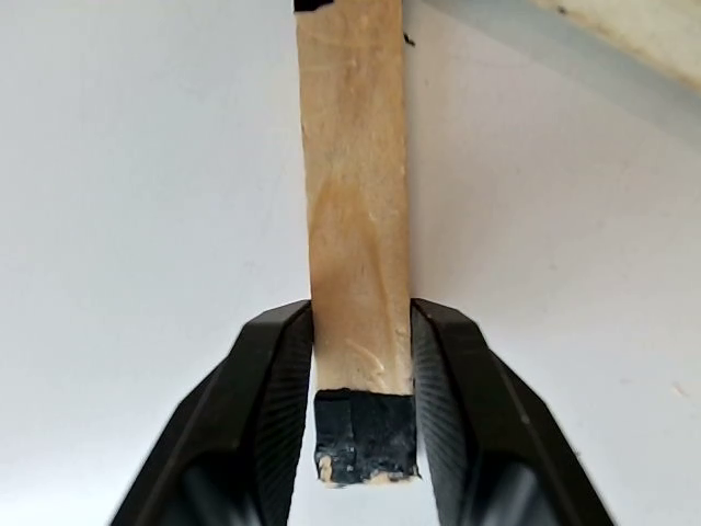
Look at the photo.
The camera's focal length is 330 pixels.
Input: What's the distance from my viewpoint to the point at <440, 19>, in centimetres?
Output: Somewhere near 9.6 cm.
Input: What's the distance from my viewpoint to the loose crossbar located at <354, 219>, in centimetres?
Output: Somewhere near 8.8 cm.
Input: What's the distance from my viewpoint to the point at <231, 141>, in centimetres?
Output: Somewhere near 10.6 cm.
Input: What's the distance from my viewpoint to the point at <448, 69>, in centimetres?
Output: Somewhere near 9.7 cm.
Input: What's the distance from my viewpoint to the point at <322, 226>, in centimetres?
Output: Somewhere near 8.9 cm.
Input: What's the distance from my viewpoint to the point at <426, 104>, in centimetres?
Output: Somewhere near 9.9 cm.
